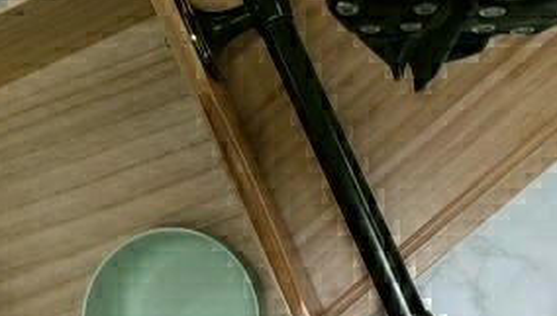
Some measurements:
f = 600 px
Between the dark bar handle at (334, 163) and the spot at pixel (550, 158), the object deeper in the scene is the spot at pixel (550, 158).
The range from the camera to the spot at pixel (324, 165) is 14.5 inches.
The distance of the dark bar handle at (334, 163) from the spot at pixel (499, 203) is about 5.4 inches.
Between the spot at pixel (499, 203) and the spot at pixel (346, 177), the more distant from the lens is the spot at pixel (499, 203).
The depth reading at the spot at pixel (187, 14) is 15.3 inches.
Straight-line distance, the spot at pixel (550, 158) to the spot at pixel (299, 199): 7.0 inches.
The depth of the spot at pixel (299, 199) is 17.1 inches.
